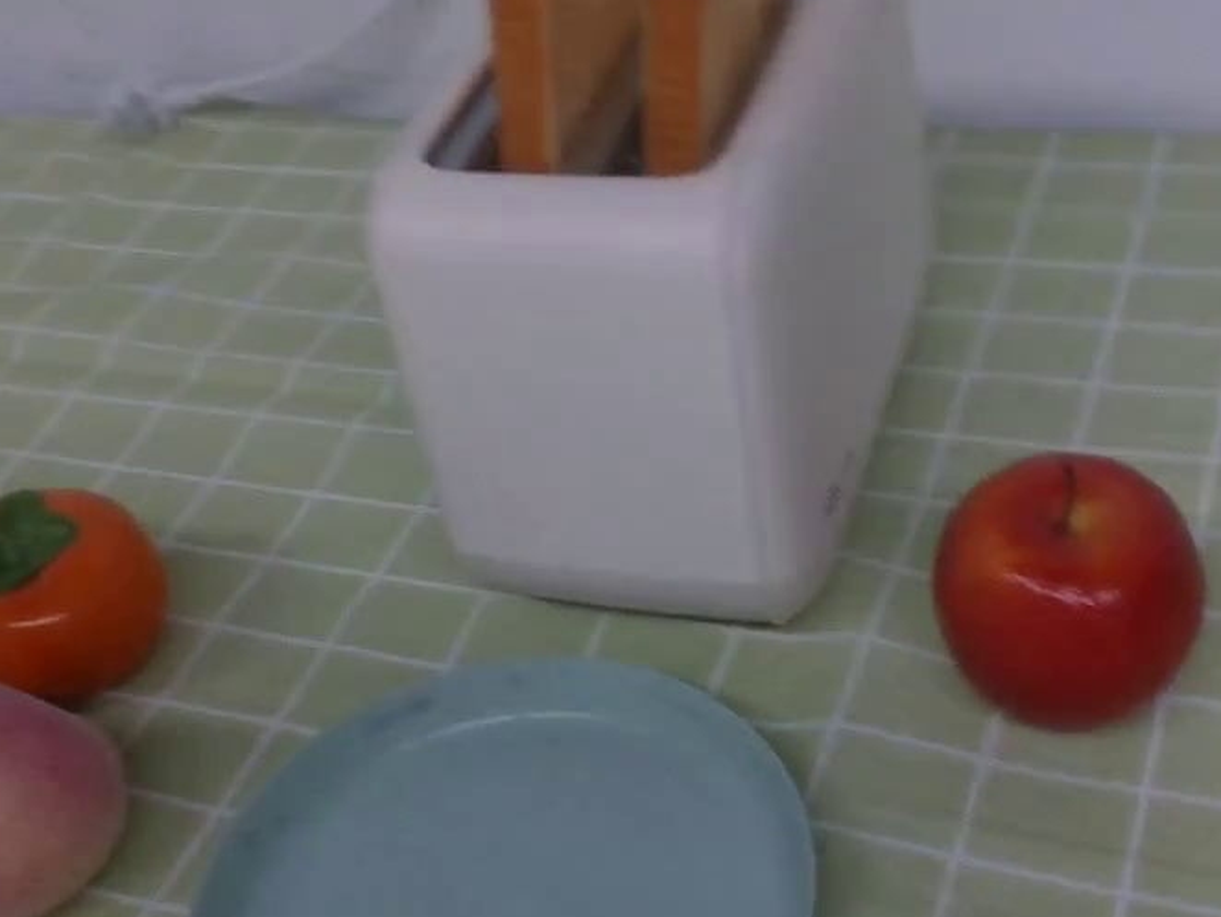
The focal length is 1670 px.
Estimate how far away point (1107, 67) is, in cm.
74.8
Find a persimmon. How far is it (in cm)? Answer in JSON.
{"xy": [34, 582], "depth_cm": 57.1}
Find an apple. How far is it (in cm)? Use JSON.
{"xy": [1066, 563], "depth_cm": 47.6}
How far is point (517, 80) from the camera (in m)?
0.474
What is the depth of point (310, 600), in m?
0.626
